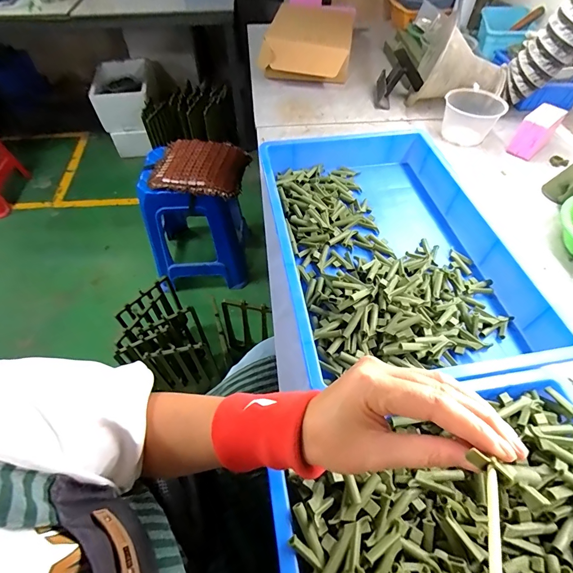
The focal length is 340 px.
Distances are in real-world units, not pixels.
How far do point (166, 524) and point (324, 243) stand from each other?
1.548 ft

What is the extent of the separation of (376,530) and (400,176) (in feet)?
2.289

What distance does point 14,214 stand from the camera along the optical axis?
1861mm

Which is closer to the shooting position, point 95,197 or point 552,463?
point 552,463

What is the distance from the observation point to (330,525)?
1.089ft

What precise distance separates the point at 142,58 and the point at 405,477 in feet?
7.634

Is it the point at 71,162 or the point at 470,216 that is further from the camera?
the point at 71,162

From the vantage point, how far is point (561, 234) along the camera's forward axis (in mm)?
662

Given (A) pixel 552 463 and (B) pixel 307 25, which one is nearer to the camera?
(A) pixel 552 463

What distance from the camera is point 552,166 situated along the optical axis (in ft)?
2.729

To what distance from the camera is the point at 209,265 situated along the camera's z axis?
4.609ft

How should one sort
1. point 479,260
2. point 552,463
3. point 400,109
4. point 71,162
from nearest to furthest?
point 552,463 → point 479,260 → point 400,109 → point 71,162

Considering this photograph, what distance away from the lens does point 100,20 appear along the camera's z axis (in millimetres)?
1550

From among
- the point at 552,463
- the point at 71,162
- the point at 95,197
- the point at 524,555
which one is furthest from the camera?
the point at 71,162

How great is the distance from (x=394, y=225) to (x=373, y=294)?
0.686 feet

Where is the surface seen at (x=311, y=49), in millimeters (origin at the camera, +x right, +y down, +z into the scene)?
(72, -700, 1011)

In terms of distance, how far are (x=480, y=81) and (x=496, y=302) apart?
66.3cm

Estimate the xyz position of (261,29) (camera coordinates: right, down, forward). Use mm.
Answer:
(-94, -948, 1262)

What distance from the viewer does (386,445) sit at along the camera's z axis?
219 mm

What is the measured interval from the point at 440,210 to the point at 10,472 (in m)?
0.736

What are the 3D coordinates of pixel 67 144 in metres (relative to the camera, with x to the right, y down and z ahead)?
(-1.485, -0.964, 2.317)

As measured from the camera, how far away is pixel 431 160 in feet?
2.373

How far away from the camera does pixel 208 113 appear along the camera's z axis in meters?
1.807
